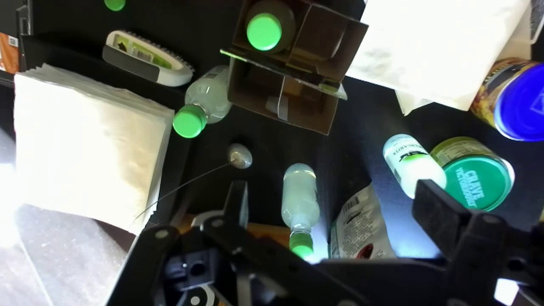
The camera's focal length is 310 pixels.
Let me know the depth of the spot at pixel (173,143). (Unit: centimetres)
42.4
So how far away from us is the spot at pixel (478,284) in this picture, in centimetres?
7.7
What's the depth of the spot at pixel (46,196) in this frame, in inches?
15.9
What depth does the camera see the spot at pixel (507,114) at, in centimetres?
35.0
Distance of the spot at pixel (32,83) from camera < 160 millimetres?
No.
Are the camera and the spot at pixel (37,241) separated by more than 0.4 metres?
Yes.
